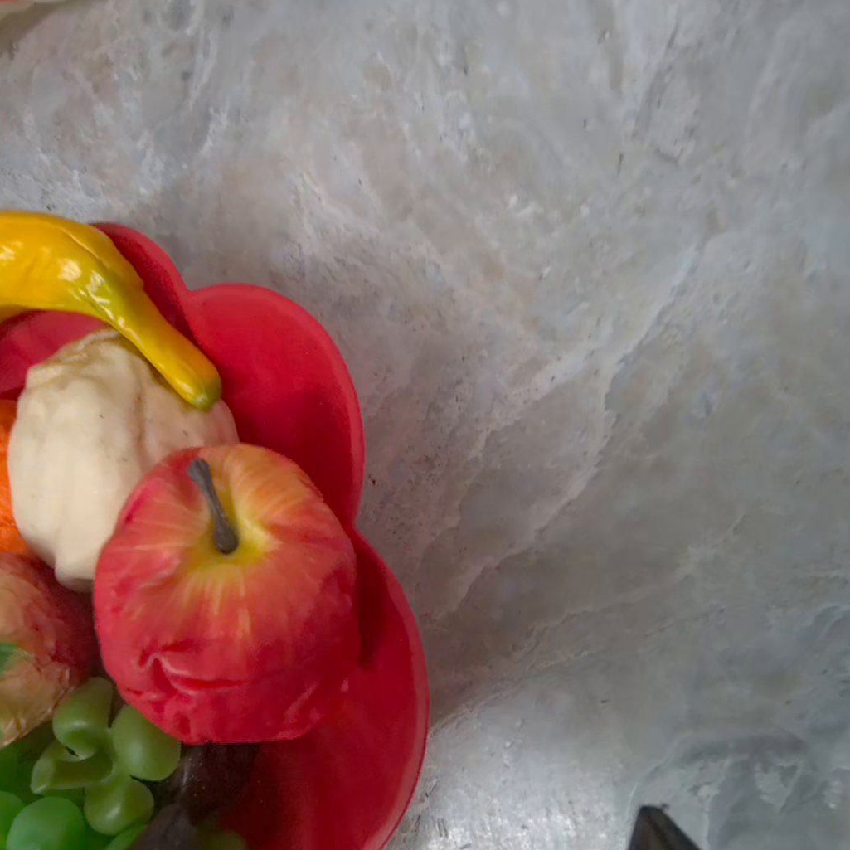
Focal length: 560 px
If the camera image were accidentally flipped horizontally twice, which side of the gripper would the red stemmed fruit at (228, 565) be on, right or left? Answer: left
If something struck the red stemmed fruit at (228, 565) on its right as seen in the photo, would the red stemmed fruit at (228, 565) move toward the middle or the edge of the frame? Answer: the edge
